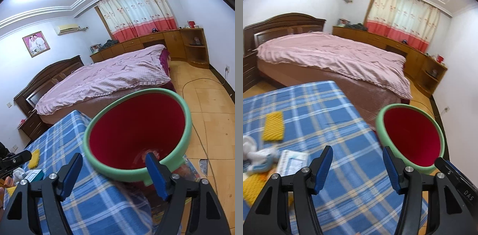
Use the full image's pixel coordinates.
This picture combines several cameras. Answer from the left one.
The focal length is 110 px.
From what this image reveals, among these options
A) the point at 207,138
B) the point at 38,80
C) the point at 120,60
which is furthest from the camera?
the point at 38,80

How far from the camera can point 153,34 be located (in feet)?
6.825

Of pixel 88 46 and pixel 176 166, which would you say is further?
pixel 88 46

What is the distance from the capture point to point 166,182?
0.063 m

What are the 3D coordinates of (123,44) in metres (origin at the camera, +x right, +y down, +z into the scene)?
(0.186, -2.001, 2.561)

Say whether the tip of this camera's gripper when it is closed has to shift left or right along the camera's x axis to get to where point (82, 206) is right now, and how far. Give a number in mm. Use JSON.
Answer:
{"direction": "left", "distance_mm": 59}

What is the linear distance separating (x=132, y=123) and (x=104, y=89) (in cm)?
50.9

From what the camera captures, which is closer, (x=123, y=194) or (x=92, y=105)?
(x=123, y=194)

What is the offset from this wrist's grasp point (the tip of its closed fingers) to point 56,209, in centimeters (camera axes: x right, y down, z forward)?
(-3.0, 0.4, -8.8)

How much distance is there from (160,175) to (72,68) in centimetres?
301.3

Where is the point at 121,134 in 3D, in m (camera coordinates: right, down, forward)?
(0.014, 0.059, 0.371)

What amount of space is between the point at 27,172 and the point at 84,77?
1604 millimetres

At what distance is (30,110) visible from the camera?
169.2 cm

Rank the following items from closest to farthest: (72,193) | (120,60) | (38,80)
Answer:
(72,193), (120,60), (38,80)

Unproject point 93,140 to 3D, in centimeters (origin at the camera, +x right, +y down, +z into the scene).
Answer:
(-6.0, 5.7, 26.8)

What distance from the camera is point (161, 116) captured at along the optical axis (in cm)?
31.6

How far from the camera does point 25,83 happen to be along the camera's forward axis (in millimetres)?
1598

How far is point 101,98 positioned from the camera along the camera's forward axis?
80.1 centimetres

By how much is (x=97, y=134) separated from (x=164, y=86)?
52.7 centimetres

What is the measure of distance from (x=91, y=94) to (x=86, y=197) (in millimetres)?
790

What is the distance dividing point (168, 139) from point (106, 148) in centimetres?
21.3

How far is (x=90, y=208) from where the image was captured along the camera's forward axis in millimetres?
138

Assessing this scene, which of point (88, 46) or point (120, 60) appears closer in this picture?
point (120, 60)

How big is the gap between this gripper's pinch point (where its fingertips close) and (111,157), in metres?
0.208

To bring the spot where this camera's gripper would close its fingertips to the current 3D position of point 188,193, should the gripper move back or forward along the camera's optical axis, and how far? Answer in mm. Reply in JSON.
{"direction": "back", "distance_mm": 71}

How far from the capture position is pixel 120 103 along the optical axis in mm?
336

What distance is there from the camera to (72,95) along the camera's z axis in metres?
1.047
